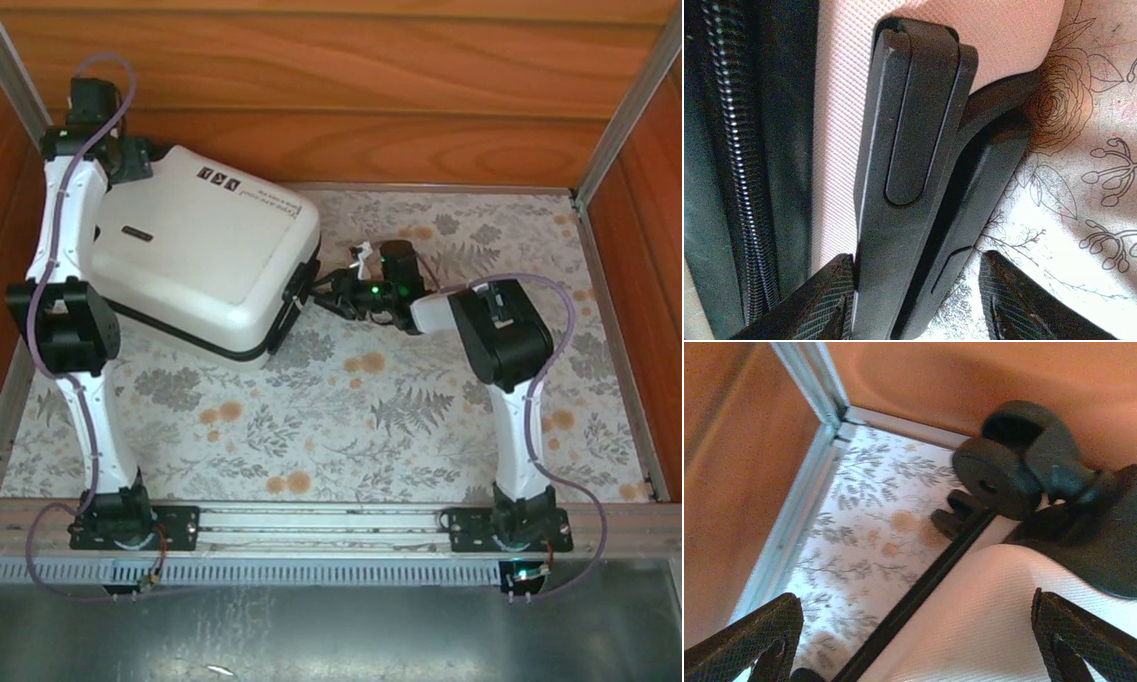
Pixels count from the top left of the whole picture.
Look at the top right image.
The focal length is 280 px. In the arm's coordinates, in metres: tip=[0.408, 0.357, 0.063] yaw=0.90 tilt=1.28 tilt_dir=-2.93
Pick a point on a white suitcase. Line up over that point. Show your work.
White suitcase: at (843, 92)
Going straight down, the gripper lands at: (917, 264)
Gap right in the image ≈ 0.023 m (measured parallel to the ground, though from here the point appears left of the landing spot)
Gap up in the image ≈ 0.049 m
Image right, in the arm's axes = (cos(yaw), sin(yaw)) = (cos(0.90), sin(0.90)) = (0.622, 0.783)
Image up, in the arm's axes = (-sin(yaw), cos(yaw)) = (-0.783, 0.622)
Move = gap right · image right + gap up · image up = 0.023 · (0.622, 0.783) + 0.049 · (-0.783, 0.622) = (-0.024, 0.048) m
New position = tip + move = (0.408, 0.357) + (-0.024, 0.048) = (0.384, 0.405) m
Distance to move = √((-0.024)² + 0.048²) = 0.054 m
Lined up before moving (within 0.02 m)? 0.054 ≥ 0.02, so no
